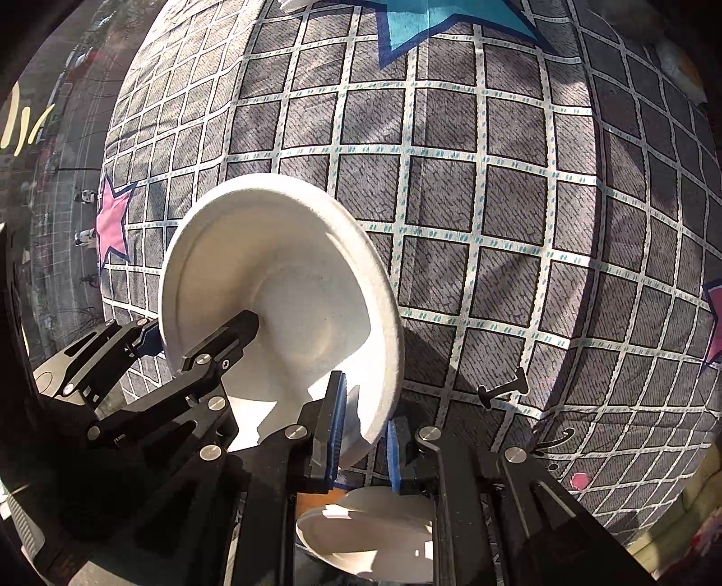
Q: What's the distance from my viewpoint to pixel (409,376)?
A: The depth of pixel (409,376) is 15.5 cm.
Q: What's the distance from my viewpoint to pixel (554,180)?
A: The depth of pixel (554,180) is 10.7 cm.
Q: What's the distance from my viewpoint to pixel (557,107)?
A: The depth of pixel (557,107) is 9.3 cm.
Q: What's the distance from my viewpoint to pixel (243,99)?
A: The depth of pixel (243,99) is 14.2 cm.
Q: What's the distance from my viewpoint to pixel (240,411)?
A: The depth of pixel (240,411) is 14.3 cm.
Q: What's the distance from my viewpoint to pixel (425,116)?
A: The depth of pixel (425,116) is 11.8 cm.
